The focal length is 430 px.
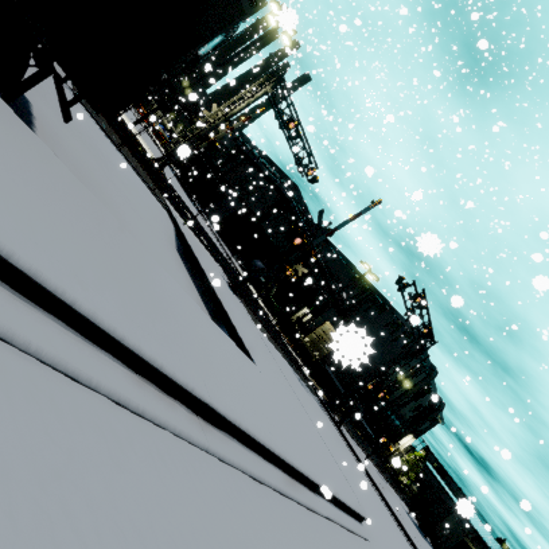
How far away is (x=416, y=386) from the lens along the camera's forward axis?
75.4 m

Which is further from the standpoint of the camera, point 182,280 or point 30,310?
point 182,280

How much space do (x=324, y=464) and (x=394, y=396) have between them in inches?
2811

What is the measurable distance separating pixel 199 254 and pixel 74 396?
11838 mm

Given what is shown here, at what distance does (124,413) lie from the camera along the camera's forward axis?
11.7 feet

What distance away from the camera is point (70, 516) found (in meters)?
2.35

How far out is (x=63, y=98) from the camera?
6.30m

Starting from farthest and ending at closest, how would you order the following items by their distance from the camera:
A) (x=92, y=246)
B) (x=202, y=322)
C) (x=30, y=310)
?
(x=202, y=322) > (x=92, y=246) > (x=30, y=310)

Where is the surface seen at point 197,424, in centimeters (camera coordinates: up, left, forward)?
(-158, 86, 482)

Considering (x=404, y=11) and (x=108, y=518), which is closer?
(x=108, y=518)

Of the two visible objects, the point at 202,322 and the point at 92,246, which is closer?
the point at 92,246

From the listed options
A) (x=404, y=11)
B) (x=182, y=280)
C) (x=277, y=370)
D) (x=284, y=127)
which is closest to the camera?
(x=404, y=11)

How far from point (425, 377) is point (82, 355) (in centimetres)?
7840

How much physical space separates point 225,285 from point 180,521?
13122 mm

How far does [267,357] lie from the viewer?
14.4 metres

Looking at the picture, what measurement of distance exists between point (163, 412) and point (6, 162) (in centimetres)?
268

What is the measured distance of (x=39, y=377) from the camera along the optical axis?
276 centimetres

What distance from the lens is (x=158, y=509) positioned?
3.25m

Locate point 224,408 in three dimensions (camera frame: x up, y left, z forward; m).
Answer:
(-1.56, 0.64, 5.36)

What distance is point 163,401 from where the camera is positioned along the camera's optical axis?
428 cm

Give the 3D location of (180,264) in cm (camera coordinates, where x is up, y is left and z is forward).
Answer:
(35, 287, 1283)

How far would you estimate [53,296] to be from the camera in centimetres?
302

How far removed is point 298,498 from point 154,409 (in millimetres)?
4265
